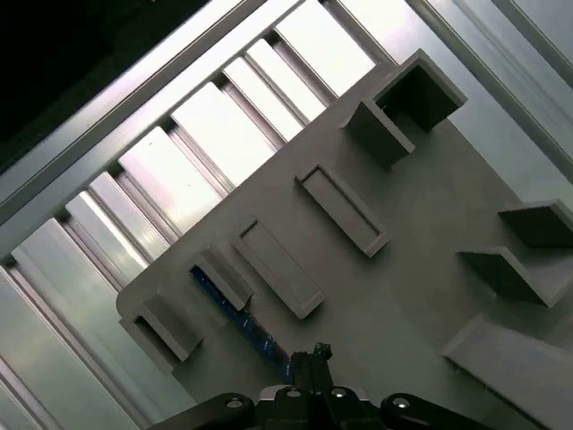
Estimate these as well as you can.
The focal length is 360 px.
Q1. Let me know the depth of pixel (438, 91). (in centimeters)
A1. 16.6 cm

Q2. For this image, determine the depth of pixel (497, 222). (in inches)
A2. 7.7 in

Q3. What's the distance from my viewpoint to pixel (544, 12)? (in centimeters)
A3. 20.9 cm

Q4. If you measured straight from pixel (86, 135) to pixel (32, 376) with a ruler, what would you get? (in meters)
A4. 0.138 m

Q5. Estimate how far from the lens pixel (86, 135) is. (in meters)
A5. 0.201 m

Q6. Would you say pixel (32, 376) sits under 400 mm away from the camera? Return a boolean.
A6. True

